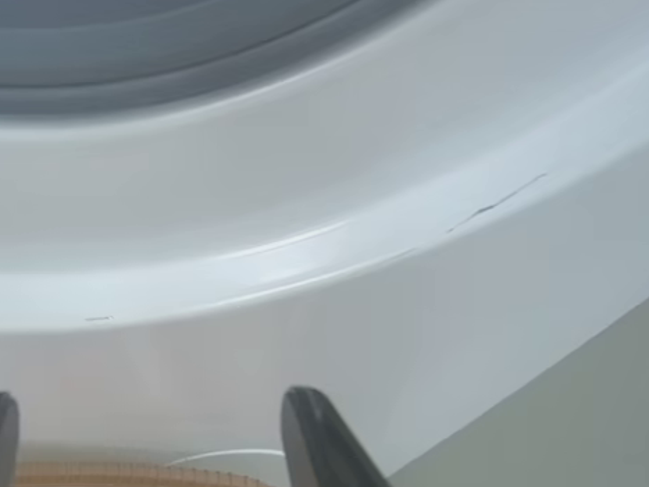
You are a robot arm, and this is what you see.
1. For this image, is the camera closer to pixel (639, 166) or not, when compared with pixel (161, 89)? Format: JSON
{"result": false}
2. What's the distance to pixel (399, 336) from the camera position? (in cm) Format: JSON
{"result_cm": 28.8}
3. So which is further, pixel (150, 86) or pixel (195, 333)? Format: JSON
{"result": "pixel (195, 333)"}
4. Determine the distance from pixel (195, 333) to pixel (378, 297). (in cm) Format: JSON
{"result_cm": 6.8}
